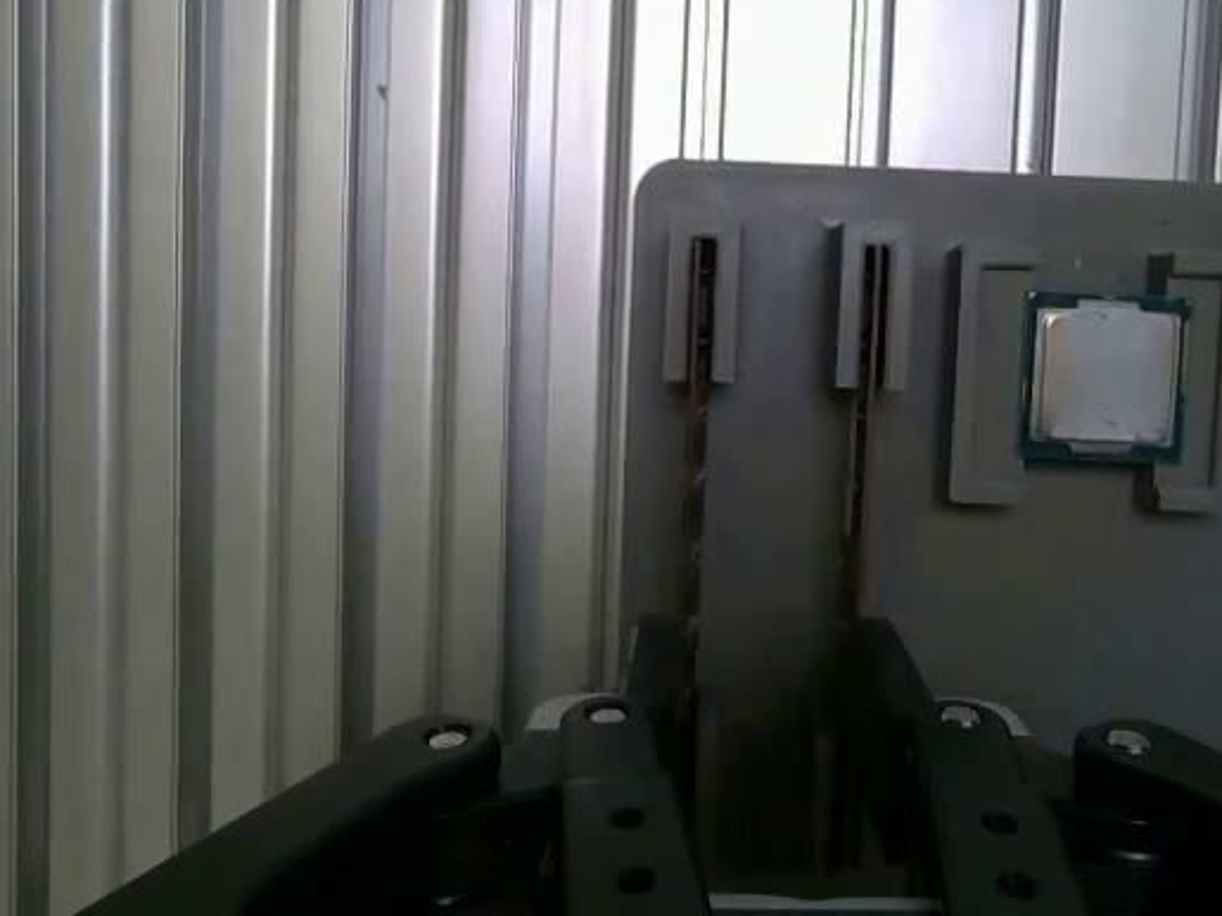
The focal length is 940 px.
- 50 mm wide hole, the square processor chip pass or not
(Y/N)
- Y
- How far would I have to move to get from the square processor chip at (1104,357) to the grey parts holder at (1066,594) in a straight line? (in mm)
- They're about 58 mm apart.
